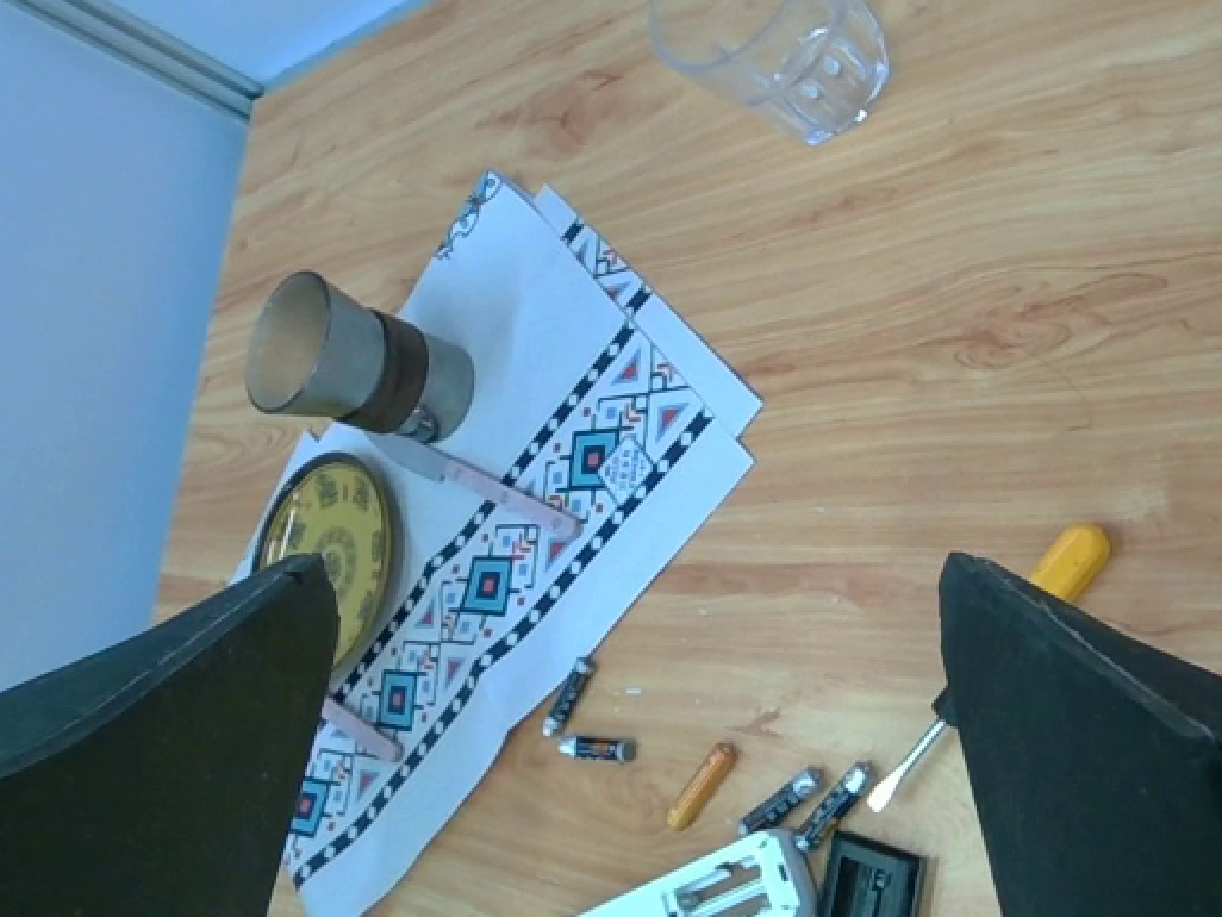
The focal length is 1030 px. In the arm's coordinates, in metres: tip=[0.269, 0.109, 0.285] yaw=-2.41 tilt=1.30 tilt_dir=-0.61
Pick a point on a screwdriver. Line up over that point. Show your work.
Screwdriver: at (1077, 553)
Going straight down, the gripper lands at: (1131, 712)
Offset right in the picture ≈ -0.006 m
Offset up in the picture ≈ 0.054 m
Picture right, in the arm's axes = (cos(yaw), sin(yaw)) = (cos(-2.41), sin(-2.41)) = (-0.744, -0.668)
Picture up, in the arm's axes = (-sin(yaw), cos(yaw)) = (0.668, -0.744)
Move = offset right × picture right + offset up × picture up = -0.006 × (-0.744, -0.668) + 0.054 × (0.668, -0.744) = (0.041, -0.036) m
Target = tip + move = (0.269, 0.109) + (0.041, -0.036) = (0.310, 0.073) m
Distance to move = √(0.041² + (-0.036)²) = 0.055 m
Lined up before moving (within 0.02 m)? 0.055 ≥ 0.02, so no
